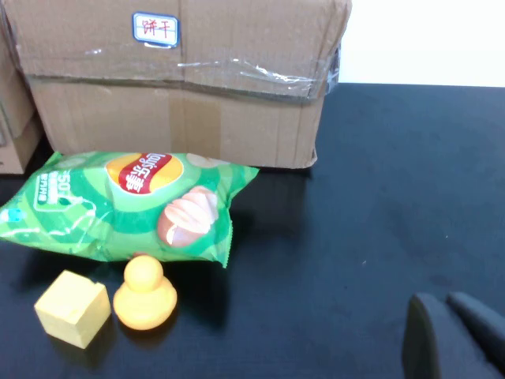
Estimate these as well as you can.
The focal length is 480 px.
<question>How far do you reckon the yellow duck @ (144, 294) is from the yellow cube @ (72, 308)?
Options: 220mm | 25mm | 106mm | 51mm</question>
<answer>51mm</answer>
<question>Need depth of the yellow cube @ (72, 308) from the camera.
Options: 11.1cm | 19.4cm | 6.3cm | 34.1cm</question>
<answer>34.1cm</answer>
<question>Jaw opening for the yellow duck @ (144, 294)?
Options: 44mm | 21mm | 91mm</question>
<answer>44mm</answer>
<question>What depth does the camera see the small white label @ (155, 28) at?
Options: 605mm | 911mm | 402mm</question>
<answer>402mm</answer>
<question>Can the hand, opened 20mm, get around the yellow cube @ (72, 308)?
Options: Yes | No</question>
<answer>No</answer>
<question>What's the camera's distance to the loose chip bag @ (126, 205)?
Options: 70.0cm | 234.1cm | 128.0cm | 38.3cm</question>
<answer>38.3cm</answer>
